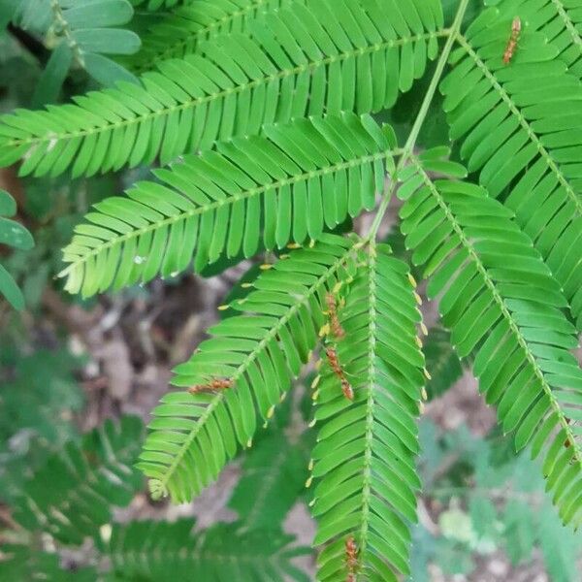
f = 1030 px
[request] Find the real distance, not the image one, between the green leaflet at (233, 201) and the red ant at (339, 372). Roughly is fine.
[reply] Straight line: 2 cm.
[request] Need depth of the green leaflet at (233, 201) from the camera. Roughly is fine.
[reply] The green leaflet at (233, 201) sits about 11 cm away.
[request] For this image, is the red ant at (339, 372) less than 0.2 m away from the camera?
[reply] Yep
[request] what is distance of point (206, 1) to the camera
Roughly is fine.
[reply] It's 12 cm away.
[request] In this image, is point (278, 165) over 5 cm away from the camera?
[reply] Yep
